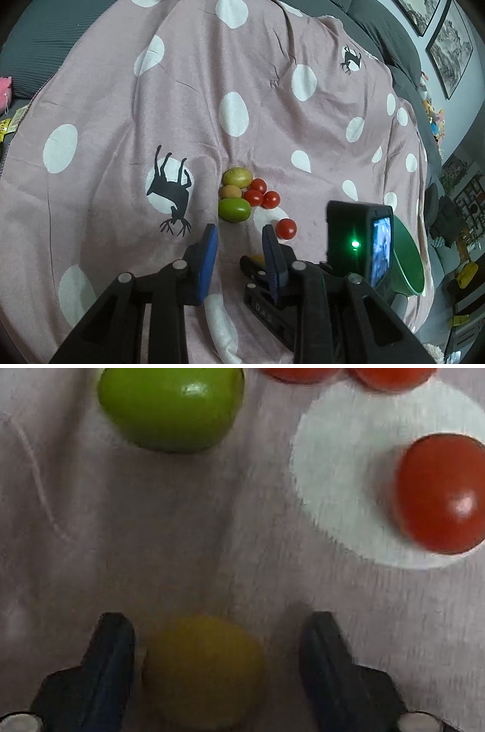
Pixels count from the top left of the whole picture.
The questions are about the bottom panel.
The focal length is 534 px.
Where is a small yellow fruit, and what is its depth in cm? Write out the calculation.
Pixel: (205, 671)
Edges: (140, 673), (265, 673)
Apparent size = 265 - 140 = 125 px
Physical size ~ 2.7 cm
Distance = focal length * physical size / apparent size = 534 * 2.7 / 125 = 11.5 cm
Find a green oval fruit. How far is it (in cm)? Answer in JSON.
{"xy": [174, 395], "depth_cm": 14.2}
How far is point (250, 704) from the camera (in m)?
0.109
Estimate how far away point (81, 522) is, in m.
0.148
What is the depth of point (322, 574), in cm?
13.6
